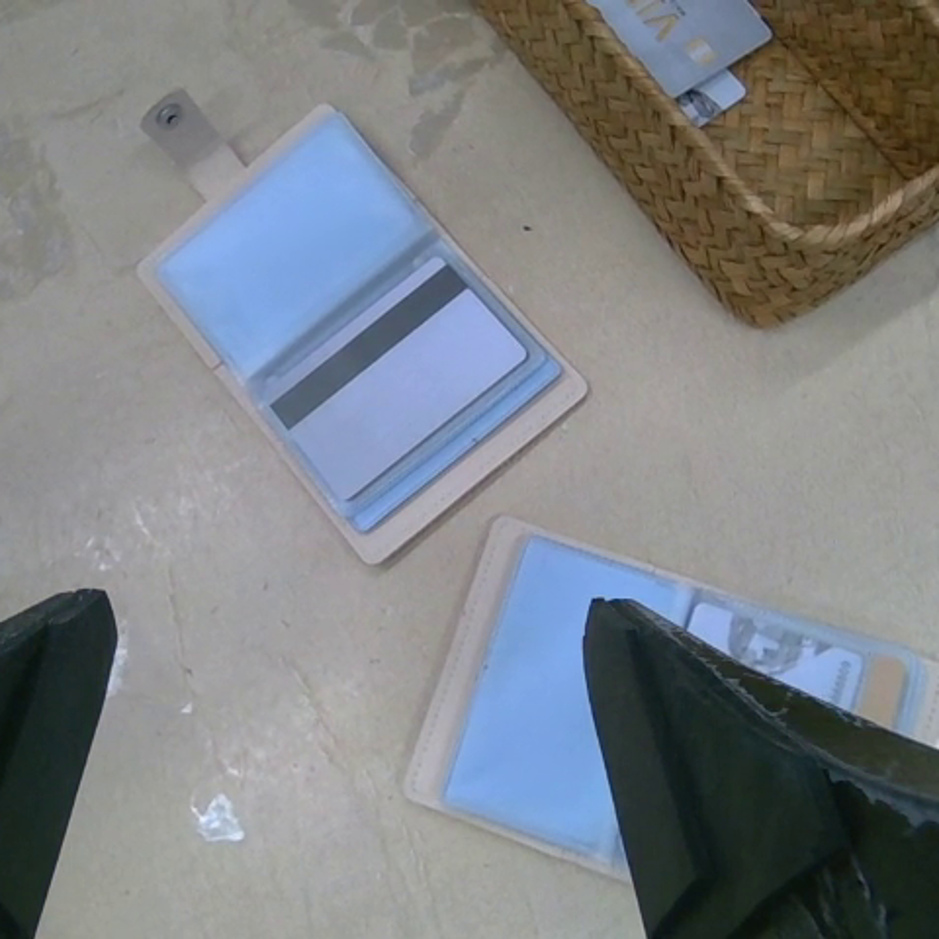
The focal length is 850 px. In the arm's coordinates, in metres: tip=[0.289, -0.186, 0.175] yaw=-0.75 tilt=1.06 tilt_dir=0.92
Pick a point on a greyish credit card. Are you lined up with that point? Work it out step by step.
Greyish credit card: at (400, 382)
Where the gripper would land if it went straight down: (441, 636)
Error right in the picture ≈ -0.014 m
Error up in the picture ≈ 0.092 m
Picture right, in the arm's axes = (cos(yaw), sin(yaw)) = (cos(-0.75), sin(-0.75)) = (0.732, -0.682)
Picture up, in the arm's axes = (-sin(yaw), cos(yaw)) = (0.682, 0.732)
Move = error right × picture right + error up × picture up = -0.014 × (0.732, -0.682) + 0.092 × (0.682, 0.732) = (0.052, 0.077) m
Target = tip + move = (0.289, -0.186) + (0.052, 0.077) = (0.341, -0.109) m
Length of the move = √(0.052² + 0.077²) = 0.093 m
Lined up (within 0.02 m)? 0.093 ≥ 0.02, so no
